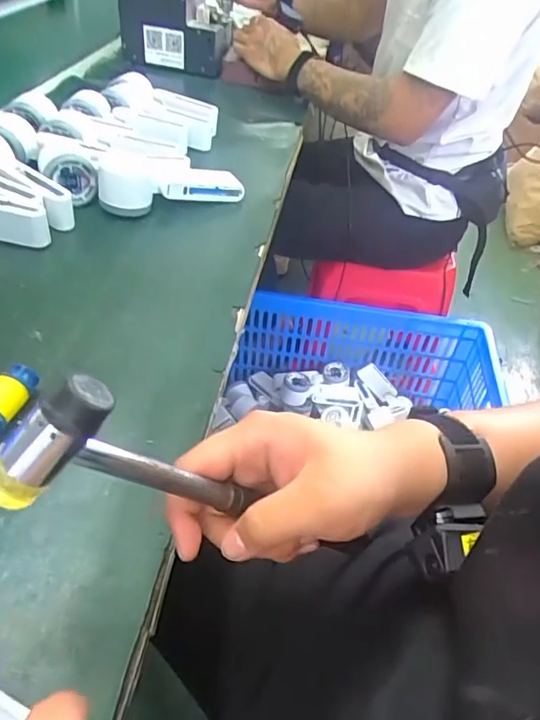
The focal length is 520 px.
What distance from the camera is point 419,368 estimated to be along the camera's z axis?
1159 millimetres

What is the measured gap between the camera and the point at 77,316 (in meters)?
0.473

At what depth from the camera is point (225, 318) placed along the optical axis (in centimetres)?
50.4

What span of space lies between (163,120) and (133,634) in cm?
64.0

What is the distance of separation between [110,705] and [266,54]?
97.5cm

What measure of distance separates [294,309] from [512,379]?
0.885 metres

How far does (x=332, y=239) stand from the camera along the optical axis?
3.476 ft

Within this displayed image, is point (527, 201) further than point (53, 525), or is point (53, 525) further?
point (527, 201)

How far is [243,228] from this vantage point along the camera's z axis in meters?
0.625

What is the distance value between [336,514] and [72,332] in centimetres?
29.8

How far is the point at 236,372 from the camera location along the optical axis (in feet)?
4.012

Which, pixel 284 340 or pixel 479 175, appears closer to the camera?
pixel 479 175

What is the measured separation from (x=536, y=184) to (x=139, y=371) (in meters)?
2.016

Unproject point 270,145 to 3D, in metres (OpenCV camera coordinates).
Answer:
(0.000, -0.320, 0.780)

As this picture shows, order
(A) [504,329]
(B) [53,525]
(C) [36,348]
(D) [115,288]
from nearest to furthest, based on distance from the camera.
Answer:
1. (B) [53,525]
2. (C) [36,348]
3. (D) [115,288]
4. (A) [504,329]

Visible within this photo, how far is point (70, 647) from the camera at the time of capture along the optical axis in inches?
10.90

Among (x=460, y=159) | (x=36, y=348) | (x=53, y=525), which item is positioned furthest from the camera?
(x=460, y=159)

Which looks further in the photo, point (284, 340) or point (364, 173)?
point (284, 340)

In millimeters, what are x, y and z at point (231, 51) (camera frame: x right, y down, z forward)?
(-69, -551, 934)

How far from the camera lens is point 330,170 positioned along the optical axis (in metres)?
1.028

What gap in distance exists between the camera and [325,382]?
3.746 feet

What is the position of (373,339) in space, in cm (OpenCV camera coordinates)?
(22.4, -4.3, 111.6)

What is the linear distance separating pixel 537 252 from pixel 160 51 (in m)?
1.712
